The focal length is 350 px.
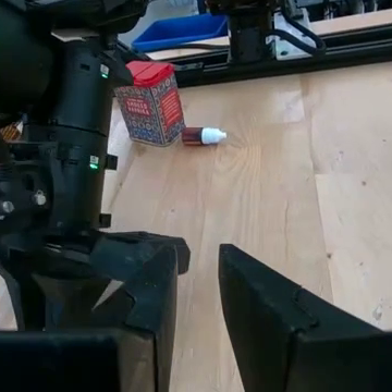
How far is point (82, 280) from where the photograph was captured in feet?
0.634

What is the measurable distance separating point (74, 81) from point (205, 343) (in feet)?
0.588

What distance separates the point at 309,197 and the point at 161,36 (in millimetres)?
2211

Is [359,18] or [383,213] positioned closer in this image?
[383,213]

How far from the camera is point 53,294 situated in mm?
192

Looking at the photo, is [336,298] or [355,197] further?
[355,197]

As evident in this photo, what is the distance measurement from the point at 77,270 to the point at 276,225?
0.537 feet

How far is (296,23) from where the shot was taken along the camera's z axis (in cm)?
49.0

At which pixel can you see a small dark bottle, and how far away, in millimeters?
[201,135], 384 millimeters

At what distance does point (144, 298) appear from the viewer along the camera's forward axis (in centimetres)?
6.8

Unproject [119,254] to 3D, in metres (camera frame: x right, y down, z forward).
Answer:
(-0.042, 0.031, 0.186)

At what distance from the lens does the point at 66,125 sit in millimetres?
193

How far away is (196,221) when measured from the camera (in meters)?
0.309

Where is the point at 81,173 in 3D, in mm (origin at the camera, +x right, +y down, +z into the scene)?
(-66, -13, 197)

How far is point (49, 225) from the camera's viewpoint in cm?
18.8

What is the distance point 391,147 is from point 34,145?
30.7 centimetres

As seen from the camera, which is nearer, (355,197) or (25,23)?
(25,23)

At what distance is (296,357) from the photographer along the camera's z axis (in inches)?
2.29
